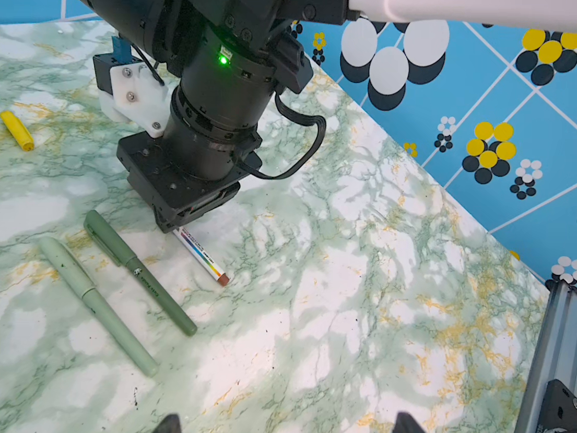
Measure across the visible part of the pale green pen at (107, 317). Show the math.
True size: about 13.7 cm
Edges: (44, 236), (152, 376)
Apparent size = sqrt((152 - 44)^2 + (376 - 236)^2) = 177 px
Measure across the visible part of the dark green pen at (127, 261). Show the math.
True size: about 13.6 cm
Edges: (86, 215), (193, 334)
Apparent size = sqrt((193 - 86)^2 + (334 - 215)^2) = 160 px
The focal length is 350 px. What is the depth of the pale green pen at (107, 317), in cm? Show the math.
Distance from the camera = focal length * true size / apparent size = 350 * 13.7 / 177 = 27.1 cm
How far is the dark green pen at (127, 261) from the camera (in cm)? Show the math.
Distance from the camera = focal length * true size / apparent size = 350 * 13.6 / 160 = 29.8 cm
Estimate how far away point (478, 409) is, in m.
0.377
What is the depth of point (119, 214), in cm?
33.5
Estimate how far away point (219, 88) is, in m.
0.202
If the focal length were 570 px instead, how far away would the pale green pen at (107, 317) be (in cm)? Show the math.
Distance from the camera = focal length * true size / apparent size = 570 * 13.7 / 177 = 44.1 cm
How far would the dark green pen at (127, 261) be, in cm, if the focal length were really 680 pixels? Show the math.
Distance from the camera = focal length * true size / apparent size = 680 * 13.6 / 160 = 57.8 cm
